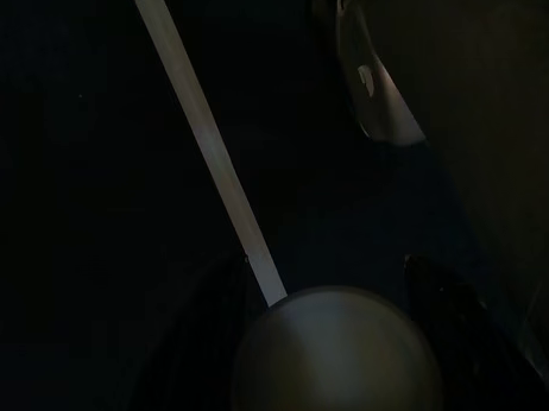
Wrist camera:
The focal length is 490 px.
The image puts the spot at pixel (491,73) at a depth of 10 centimeters.
The range from the camera to the spot at pixel (265,327) is 9 centimeters.
From the viewpoint of this photo, the spot at pixel (363,328) is 9 centimeters away.
The distance between the lens and the spot at pixel (326,405) is 8 centimeters.
By my estimate, the spot at pixel (392,398) is 8 centimeters from the camera.
The image puts the spot at pixel (439,393) at a depth of 8 centimeters.
The camera sees the spot at pixel (376,327) at a depth of 8 centimeters.
